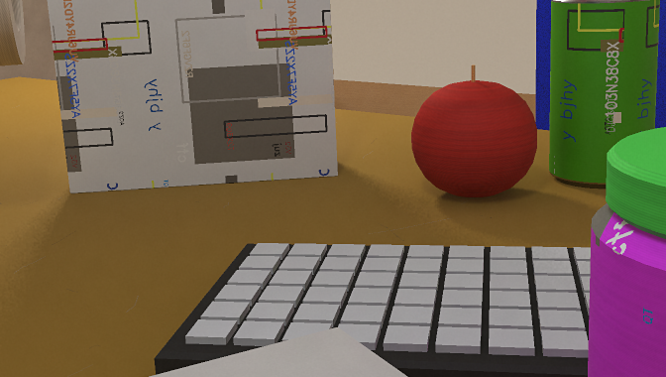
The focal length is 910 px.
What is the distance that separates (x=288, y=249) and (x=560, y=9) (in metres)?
0.247

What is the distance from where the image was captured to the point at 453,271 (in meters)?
0.402

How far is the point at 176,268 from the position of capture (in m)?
0.472

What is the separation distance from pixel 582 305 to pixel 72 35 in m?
0.390

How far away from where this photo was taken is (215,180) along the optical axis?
0.636 metres

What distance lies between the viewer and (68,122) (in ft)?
2.022

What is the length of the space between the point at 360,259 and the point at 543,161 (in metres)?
0.275

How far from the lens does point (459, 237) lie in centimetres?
50.0

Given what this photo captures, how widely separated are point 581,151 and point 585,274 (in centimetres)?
20.0

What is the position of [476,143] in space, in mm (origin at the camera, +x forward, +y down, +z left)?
(535, -27, -84)

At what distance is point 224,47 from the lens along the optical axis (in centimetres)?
61.3

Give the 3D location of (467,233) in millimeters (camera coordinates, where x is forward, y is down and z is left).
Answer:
(506, 25, -75)

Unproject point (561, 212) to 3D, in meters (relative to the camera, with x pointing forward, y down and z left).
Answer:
(0.536, 0.014, -0.134)

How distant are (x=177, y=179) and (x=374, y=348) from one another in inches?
12.96

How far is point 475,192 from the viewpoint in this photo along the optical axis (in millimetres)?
556

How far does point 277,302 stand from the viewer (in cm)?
37.9

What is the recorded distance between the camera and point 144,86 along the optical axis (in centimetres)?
61.5

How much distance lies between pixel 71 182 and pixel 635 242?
19.06 inches
